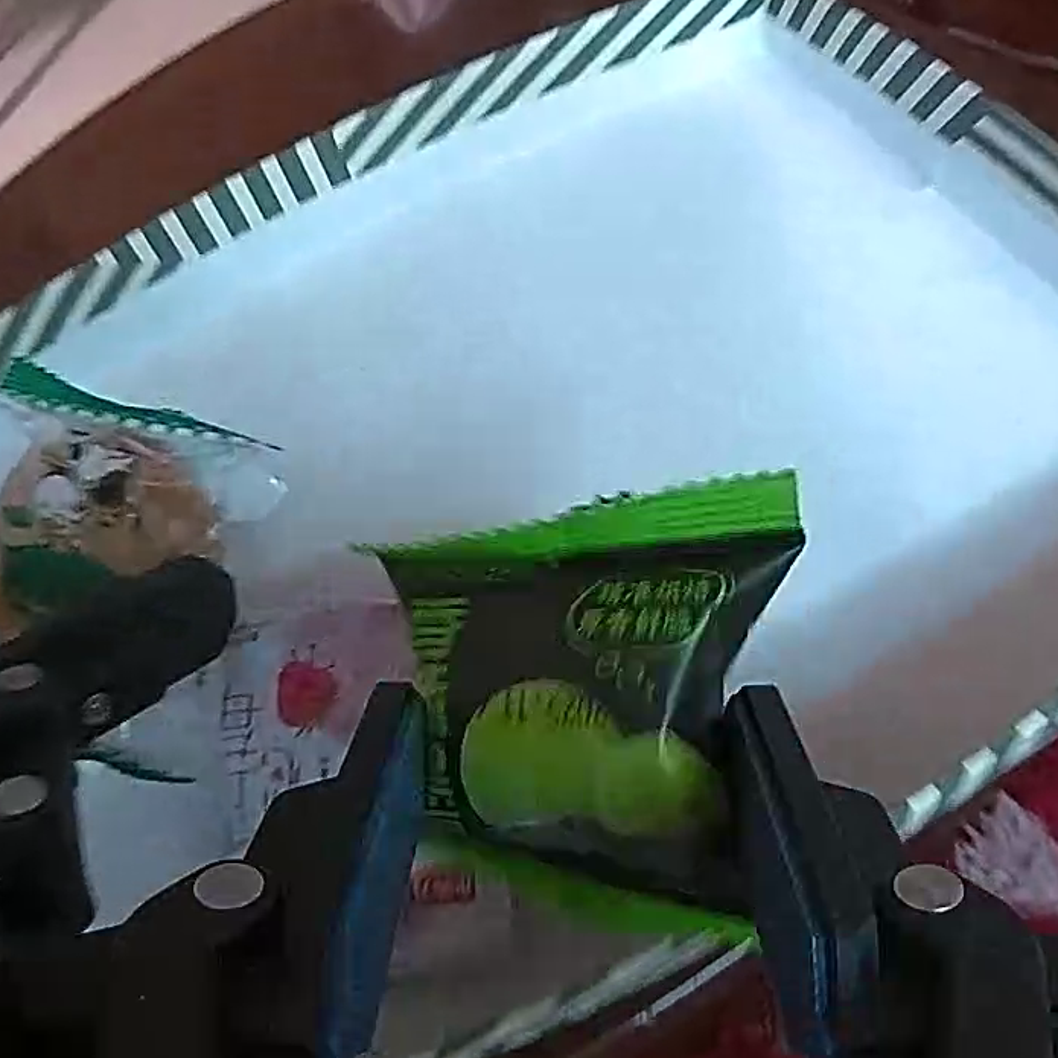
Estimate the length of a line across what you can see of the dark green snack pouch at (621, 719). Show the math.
True size ≈ 5.1 cm
Opposite edges: (583, 507), (653, 893)
Size in pixels = √((653 − 583)² + (893 − 507)²) = 392 px
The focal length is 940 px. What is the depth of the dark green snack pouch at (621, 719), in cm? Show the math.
Depth = focal length × true size ÷ size in pixels = 940 × 5.1 ÷ 392 = 12.2 cm
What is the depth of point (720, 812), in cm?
10.8
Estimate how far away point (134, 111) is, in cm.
35.8
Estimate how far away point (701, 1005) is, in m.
0.16
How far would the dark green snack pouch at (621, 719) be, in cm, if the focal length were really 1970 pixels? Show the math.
Depth = focal length × true size ÷ size in pixels = 1970 × 5.1 ÷ 392 = 25.6 cm
